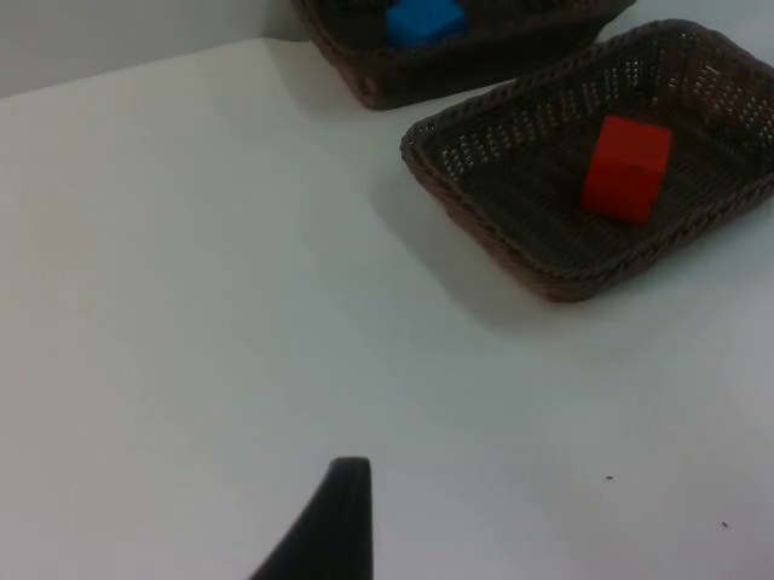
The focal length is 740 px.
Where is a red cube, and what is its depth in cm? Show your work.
Location: (625, 169)
Edge pixels: (612, 217), (640, 123)
Size in the image = √((640 − 612)² + (217 − 123)²) = 98 px
Real size ≈ 6.8 cm
Distance from the camera = focal length × real size / size in the image = 740 × 6.8 / 98 = 51.3 cm
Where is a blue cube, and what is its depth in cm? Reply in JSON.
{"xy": [423, 18], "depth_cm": 63.2}
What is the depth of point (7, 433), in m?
0.46
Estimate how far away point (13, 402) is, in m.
0.47
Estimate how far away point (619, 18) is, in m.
0.75
